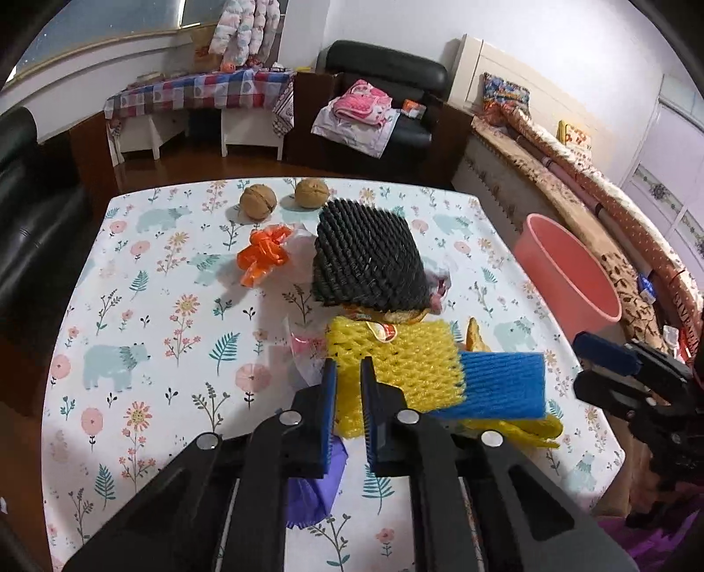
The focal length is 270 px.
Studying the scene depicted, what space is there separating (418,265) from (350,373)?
110mm

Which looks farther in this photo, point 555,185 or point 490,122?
point 490,122

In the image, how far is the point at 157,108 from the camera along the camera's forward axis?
38.75 inches

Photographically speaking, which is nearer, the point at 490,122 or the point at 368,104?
the point at 368,104

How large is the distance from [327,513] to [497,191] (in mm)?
1181

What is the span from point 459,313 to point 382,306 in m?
0.104

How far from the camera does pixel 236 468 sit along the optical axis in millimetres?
62

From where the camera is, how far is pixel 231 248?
0.229 m

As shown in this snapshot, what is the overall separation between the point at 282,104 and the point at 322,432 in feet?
4.756

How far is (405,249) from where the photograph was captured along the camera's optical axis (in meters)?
0.204

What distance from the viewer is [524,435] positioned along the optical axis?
0.145 m

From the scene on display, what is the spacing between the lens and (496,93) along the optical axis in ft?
4.040

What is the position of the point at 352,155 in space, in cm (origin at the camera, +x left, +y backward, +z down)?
(-1.5, -128.4, -74.2)

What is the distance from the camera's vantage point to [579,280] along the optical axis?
14.90 inches

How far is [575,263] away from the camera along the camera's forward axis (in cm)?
38.0

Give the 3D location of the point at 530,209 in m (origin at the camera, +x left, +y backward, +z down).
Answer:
(-0.617, -0.743, -0.303)

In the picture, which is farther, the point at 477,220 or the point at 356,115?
the point at 356,115

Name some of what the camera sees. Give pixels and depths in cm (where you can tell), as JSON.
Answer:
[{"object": "yellow foam net", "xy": [396, 356]}, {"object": "black foam net", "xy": [365, 250]}, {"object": "blue foam net", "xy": [502, 382]}, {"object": "tabletop", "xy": [154, 308], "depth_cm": 17.5}, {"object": "pink bin", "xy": [567, 273]}]
